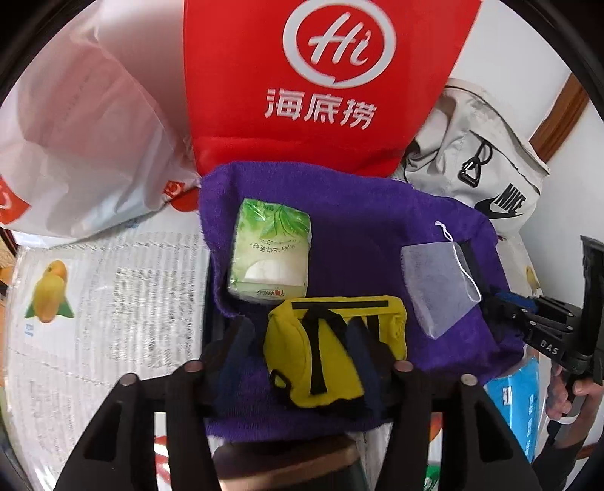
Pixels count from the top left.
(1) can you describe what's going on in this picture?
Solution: a gripper is reaching toward a yellow and black pouch on a purple towel, with a green and white packet and a small whitish mesh pouch nearby. behind the towel there's a red bag with white writing, a white plastic bag on the left and a white nike bag on the right. a hand is holding a black device at the right edge.
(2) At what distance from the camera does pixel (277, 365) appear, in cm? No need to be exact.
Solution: 13
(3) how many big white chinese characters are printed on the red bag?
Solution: there are three big white characters on it.
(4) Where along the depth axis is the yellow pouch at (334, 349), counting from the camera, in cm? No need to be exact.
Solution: 15
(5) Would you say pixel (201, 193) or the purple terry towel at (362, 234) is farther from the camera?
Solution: purple terry towel at (362, 234)
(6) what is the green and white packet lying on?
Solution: towel
